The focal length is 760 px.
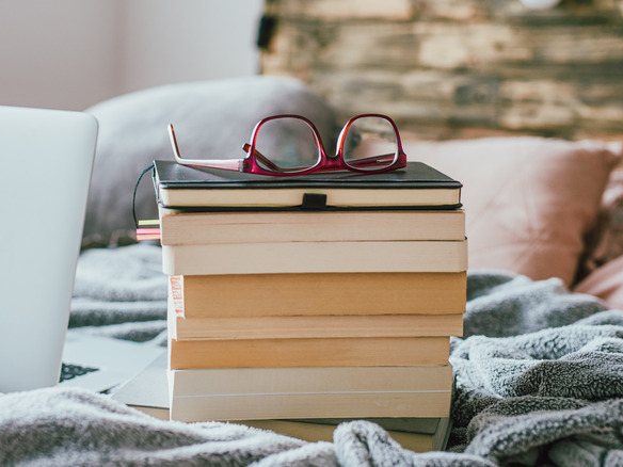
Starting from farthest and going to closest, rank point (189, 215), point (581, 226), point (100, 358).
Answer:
point (581, 226) > point (100, 358) > point (189, 215)

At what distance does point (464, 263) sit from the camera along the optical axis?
25.9 inches

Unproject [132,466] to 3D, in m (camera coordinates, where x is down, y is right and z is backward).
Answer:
(0.17, -0.13, -0.54)

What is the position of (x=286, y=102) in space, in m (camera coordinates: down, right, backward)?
(-0.30, -0.06, -1.73)

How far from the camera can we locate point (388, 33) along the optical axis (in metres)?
2.09

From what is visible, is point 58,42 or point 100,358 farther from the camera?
point 58,42

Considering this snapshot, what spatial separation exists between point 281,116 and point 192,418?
0.28 metres

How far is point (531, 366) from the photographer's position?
0.76 m

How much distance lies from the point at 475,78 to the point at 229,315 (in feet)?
5.01

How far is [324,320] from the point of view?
0.66 metres

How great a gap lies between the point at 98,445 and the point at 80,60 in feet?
7.21

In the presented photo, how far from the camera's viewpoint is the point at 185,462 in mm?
558

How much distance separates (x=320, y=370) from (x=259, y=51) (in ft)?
5.84

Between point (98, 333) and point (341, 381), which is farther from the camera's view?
point (98, 333)

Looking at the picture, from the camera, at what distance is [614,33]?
5.97ft

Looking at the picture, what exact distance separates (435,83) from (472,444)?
1.54 meters

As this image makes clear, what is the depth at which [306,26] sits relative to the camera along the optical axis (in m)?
2.21

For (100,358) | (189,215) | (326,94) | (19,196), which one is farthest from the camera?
(326,94)

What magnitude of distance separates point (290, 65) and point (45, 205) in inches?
62.4

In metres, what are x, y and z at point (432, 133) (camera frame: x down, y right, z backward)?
(-0.27, 0.33, -2.06)

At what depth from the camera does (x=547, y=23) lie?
189 centimetres

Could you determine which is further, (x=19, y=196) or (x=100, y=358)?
(x=100, y=358)

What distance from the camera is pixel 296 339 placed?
0.66m
